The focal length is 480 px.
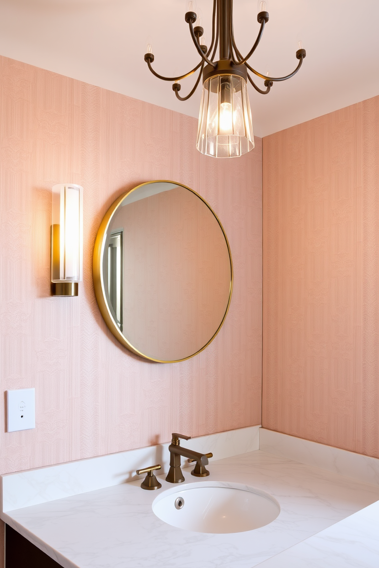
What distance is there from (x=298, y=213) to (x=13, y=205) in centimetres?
115

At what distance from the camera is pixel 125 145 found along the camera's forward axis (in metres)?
1.73

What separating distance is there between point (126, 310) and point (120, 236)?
0.26 metres

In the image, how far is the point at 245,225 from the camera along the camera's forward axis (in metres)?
2.12

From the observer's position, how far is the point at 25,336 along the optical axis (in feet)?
4.77

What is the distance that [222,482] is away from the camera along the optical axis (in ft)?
5.42

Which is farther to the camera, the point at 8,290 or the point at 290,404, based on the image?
the point at 290,404

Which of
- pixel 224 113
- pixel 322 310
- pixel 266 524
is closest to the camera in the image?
pixel 224 113

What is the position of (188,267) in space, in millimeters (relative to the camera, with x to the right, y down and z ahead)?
(-5, -62, 1858)

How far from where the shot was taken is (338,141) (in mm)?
1885

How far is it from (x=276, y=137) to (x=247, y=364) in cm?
101

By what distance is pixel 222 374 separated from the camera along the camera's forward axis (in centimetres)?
199

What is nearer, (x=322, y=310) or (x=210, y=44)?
(x=210, y=44)

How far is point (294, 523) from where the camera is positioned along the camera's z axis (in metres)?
1.33

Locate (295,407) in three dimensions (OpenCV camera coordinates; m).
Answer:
(0.45, 0.52, 2.00)

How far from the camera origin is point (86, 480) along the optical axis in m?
1.55

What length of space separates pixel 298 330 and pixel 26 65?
1.39 meters

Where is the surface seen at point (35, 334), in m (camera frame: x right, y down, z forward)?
(-0.48, 0.16, 1.48)

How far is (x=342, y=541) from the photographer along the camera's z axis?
0.88 m

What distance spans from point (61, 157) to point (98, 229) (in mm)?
262

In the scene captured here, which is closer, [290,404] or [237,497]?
[237,497]

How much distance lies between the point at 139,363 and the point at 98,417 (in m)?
0.24

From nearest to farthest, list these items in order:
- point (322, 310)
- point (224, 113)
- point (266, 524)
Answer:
point (224, 113), point (266, 524), point (322, 310)
